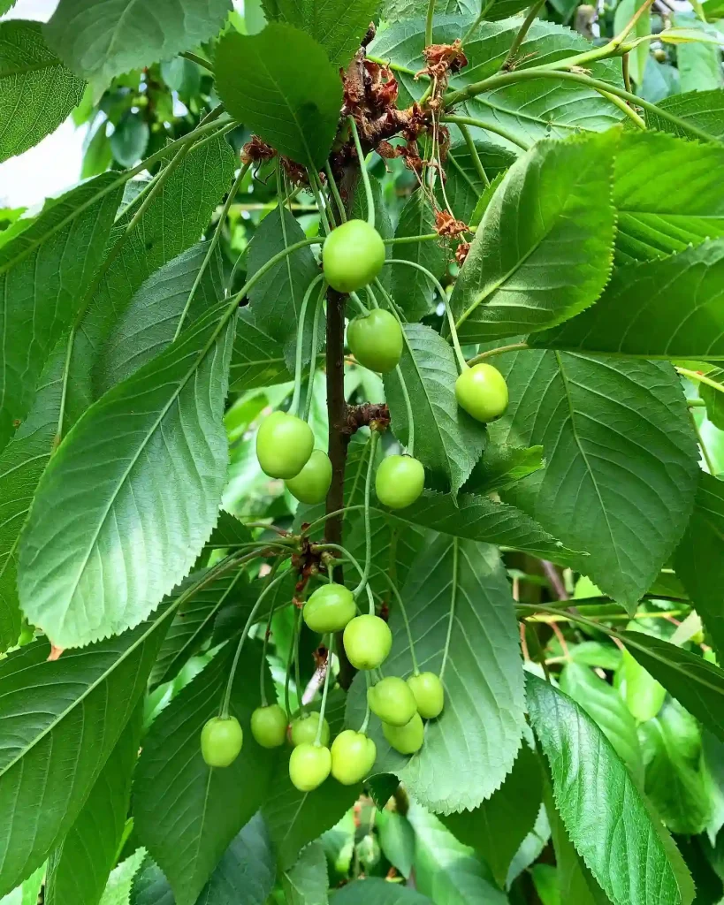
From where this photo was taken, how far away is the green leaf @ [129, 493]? 25.4 cm
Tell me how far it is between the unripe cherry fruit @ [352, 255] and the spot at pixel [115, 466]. 7.5 cm
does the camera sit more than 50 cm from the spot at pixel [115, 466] nope
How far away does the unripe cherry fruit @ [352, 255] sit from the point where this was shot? 22.8 cm
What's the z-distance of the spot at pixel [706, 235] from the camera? 24.3 cm
